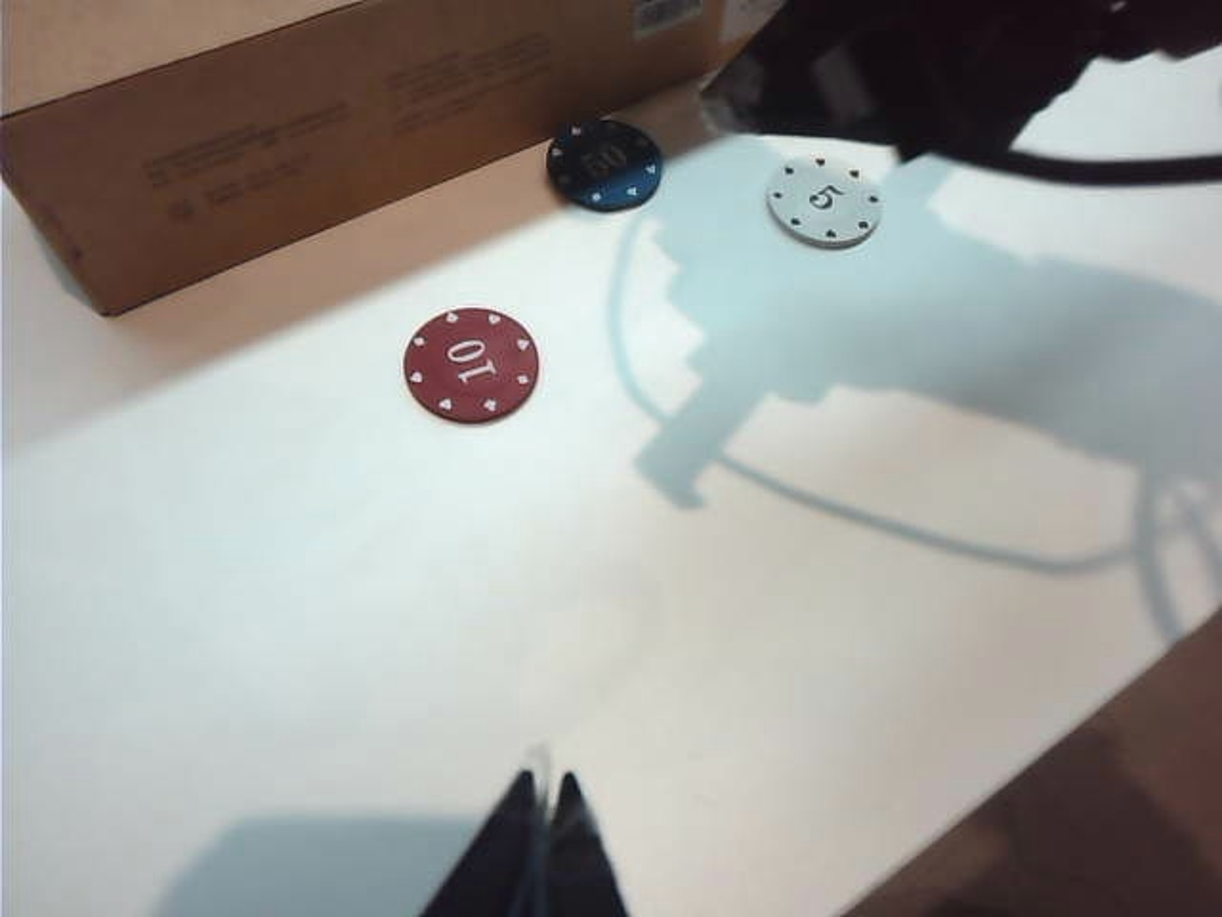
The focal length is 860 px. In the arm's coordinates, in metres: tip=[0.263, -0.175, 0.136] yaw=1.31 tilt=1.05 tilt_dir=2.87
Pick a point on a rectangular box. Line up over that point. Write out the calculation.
Rectangular box: at (251, 98)
Spot straight below the gripper: (568, 900)
Error right in the picture ≈ -0.090 m
Error up in the picture ≈ 0.177 m
Picture right, in the arm's axes = (cos(yaw), sin(yaw)) = (cos(1.31), sin(1.31)) = (0.258, 0.966)
Picture up, in the arm's axes = (-sin(yaw), cos(yaw)) = (-0.966, 0.258)
Move = error right × picture right + error up × picture up = -0.090 × (0.258, 0.966) + 0.177 × (-0.966, 0.258) = (-0.194, -0.041) m
Goal = tip + move = (0.263, -0.175) + (-0.194, -0.041) = (0.069, -0.216) m
Length of the move = √((-0.194)² + (-0.041)²) = 0.198 m
Lined up before the move (within 0.02 m)? 0.198 ≥ 0.02, so no
